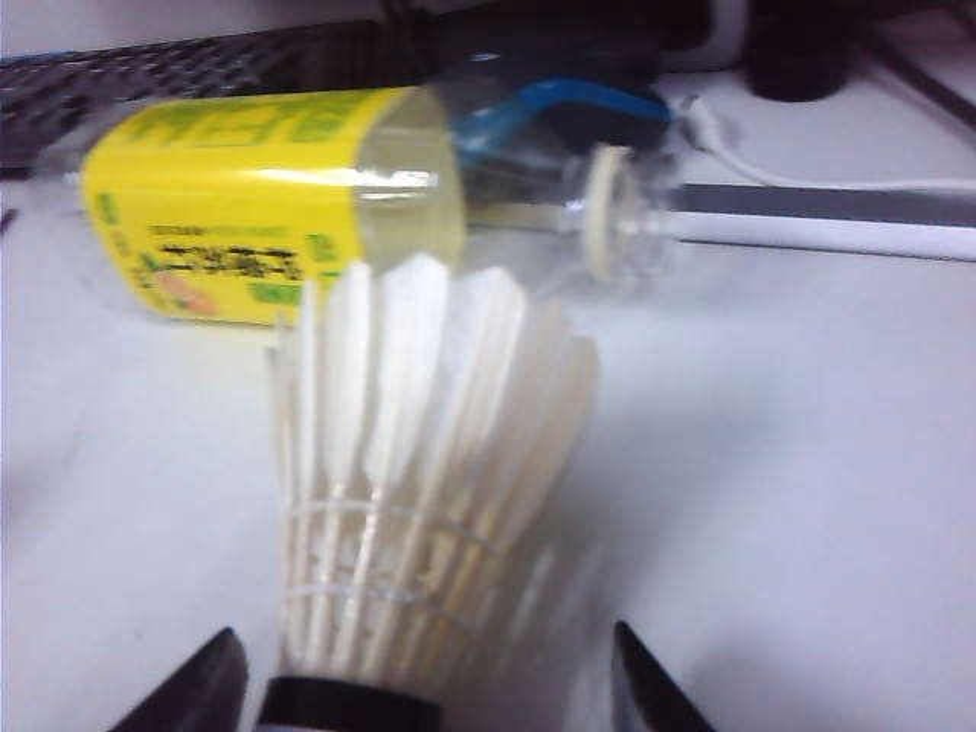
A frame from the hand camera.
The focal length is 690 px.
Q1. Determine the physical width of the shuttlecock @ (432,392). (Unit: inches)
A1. 1.7 in, roughly.

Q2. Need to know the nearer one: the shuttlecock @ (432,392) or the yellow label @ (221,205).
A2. Closer: the shuttlecock

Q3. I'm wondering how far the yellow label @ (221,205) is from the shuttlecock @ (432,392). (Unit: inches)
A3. Best guess: 3.9 in.

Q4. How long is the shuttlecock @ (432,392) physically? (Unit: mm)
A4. around 60 mm

